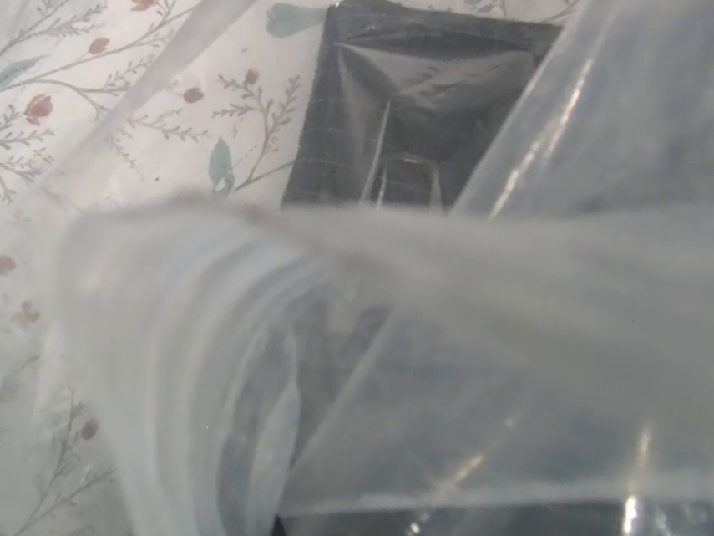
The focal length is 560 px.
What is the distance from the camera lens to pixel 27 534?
0.195 m

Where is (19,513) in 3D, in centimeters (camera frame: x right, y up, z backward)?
(-12.7, -8.6, -19.7)

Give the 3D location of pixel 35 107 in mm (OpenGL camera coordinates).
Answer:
(-156, 73, -244)

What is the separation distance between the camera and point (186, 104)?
0.240 metres

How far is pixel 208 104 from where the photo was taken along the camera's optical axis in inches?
9.41

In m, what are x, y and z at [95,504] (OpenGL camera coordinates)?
(-0.096, -0.081, -0.197)

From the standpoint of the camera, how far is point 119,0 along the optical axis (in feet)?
0.847

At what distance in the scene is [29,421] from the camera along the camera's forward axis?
0.673ft

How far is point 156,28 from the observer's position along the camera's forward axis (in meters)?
0.252

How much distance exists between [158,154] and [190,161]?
0.016 metres

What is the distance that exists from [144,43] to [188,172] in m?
0.072

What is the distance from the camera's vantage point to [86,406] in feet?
0.676

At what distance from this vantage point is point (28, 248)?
225 mm

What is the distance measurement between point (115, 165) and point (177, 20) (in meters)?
0.075

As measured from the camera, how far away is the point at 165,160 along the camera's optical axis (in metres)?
0.233

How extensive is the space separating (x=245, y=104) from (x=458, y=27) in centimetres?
9.0
